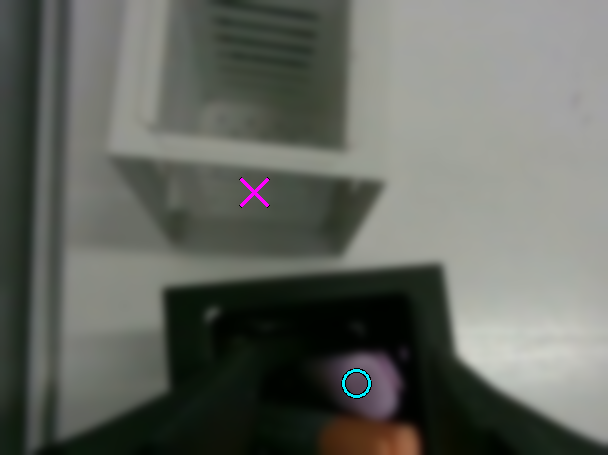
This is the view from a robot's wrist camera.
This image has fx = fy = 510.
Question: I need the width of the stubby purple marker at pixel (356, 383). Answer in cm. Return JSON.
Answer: {"value_cm": 2.4}

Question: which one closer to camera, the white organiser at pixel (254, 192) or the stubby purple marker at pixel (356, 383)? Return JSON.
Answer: {"value": "stubby purple marker"}

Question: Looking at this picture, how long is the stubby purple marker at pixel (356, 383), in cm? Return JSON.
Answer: {"value_cm": 3.8}

